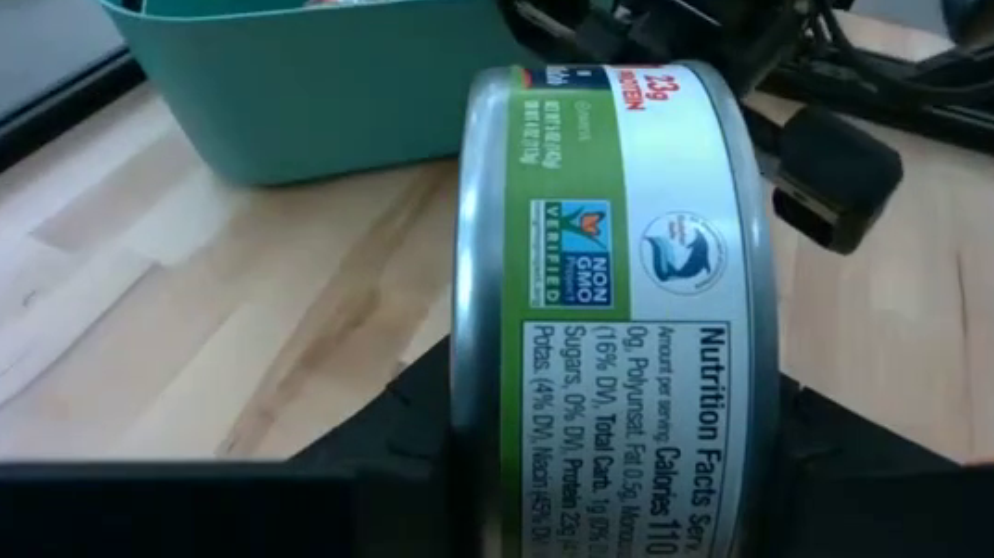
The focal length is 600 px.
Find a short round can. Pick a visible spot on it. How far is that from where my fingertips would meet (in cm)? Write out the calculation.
Where the fingertips would meet: pixel (577, 335), depth ≈ 11.0 cm
Short round can: pixel (620, 299), depth ≈ 6.1 cm
Ahead = object depth - fingertip depth = 6.1 - 11.0 = -4.9 cm
Right of the fingertips ≈ 0.0 cm
Down from the fingertips ≈ -1.2 cm
Total distance = √(ahead² + right² + down²) = √((-4.9)² + 0.0² + (-1.2)²) = 5.0 cm
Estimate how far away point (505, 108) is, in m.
0.078
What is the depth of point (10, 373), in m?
0.266
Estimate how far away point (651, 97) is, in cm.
7.9
